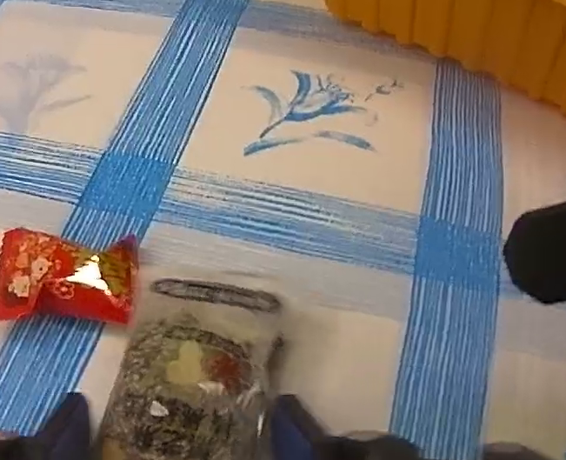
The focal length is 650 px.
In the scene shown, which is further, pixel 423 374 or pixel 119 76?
pixel 119 76

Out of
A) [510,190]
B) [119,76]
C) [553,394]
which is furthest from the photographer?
[119,76]

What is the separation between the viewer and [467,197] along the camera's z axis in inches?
9.01

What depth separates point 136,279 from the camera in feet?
0.64

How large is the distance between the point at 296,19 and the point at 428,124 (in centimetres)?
8.2

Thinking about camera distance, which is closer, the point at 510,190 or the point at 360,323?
the point at 360,323

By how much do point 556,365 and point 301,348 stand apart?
0.270 feet

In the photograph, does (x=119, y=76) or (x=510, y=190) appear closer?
(x=510, y=190)

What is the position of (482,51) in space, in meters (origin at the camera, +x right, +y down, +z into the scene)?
(0.083, -0.072, 0.250)

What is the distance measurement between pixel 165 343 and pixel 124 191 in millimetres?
84

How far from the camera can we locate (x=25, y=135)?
0.24 metres

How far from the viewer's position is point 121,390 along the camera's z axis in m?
0.15

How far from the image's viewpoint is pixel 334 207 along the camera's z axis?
0.22 metres

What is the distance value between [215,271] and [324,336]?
0.130ft

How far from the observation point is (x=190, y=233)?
0.698ft

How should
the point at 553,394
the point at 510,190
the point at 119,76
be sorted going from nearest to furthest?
the point at 553,394 < the point at 510,190 < the point at 119,76

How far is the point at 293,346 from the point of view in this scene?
19.0 cm

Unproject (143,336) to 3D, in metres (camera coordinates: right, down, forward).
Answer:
(-0.034, 0.026, 0.156)

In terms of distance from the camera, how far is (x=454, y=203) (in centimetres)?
22.6

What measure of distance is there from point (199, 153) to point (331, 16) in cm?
10.4

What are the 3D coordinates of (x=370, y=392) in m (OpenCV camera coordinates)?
(0.026, 0.046, 0.182)

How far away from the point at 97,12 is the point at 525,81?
0.20 meters

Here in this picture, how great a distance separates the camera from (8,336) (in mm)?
185
